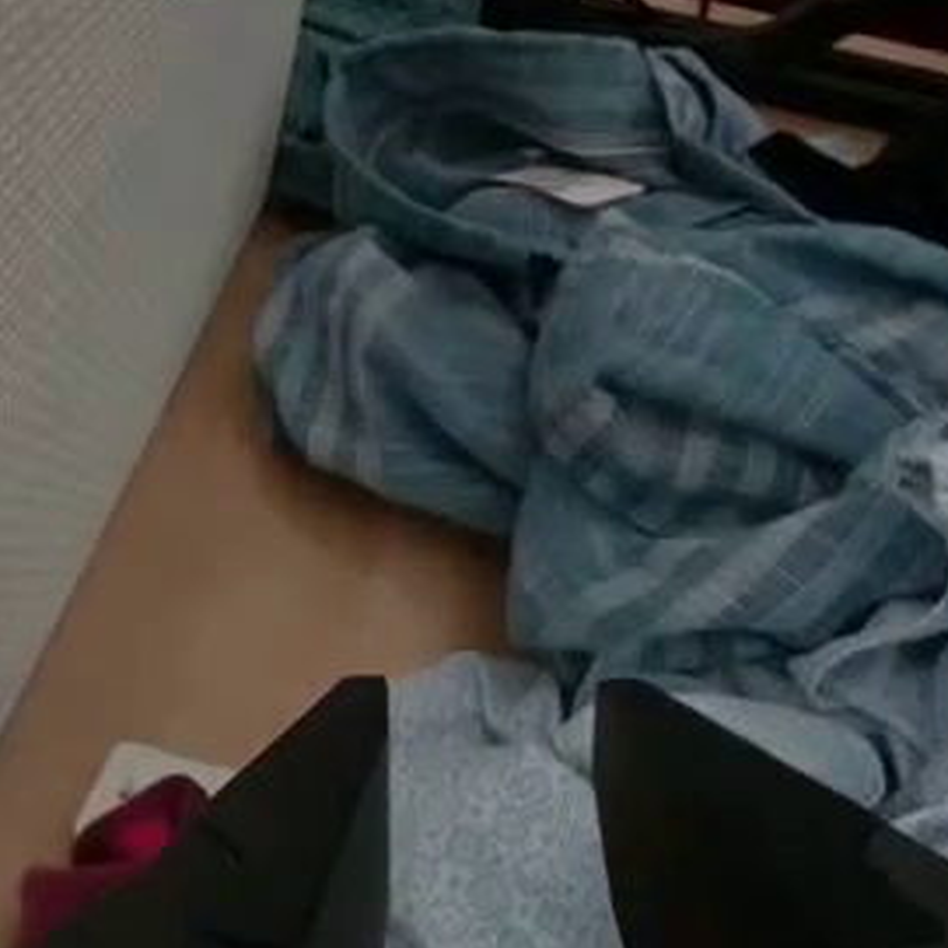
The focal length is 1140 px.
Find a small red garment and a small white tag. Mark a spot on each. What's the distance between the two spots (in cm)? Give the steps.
Small red garment: pixel (99, 841), depth ≈ 23.3 cm
Small white tag: pixel (568, 187), depth ≈ 39.4 cm
Offset across the image ≈ 22.1 cm
Depth offset = 39.4 - 23.3 = 16.1 cm
Straight-line distance = √(offset across the image² + depth offset²) = √(22.1² + 16.1²) = 27.3 cm
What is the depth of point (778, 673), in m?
0.271
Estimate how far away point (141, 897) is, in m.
0.065
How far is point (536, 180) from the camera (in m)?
0.402
